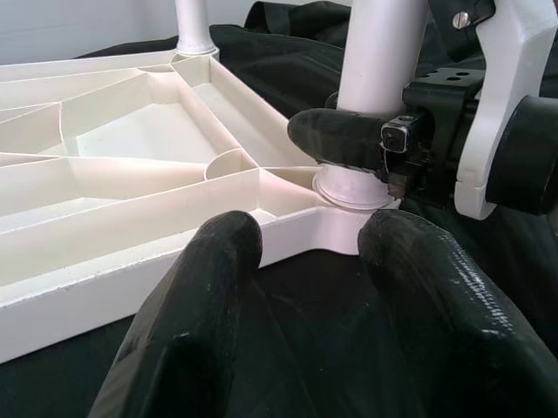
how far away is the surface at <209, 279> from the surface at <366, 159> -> ~10.7 centimeters.
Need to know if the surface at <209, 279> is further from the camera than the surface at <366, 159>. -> No.
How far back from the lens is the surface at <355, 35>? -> ~15.5 centimeters.
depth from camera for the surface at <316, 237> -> ~20.1 centimeters.
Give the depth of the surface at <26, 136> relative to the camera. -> ~24.9 centimeters.
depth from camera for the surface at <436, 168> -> ~14.1 centimeters.
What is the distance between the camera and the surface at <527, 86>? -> ~12.4 centimeters.
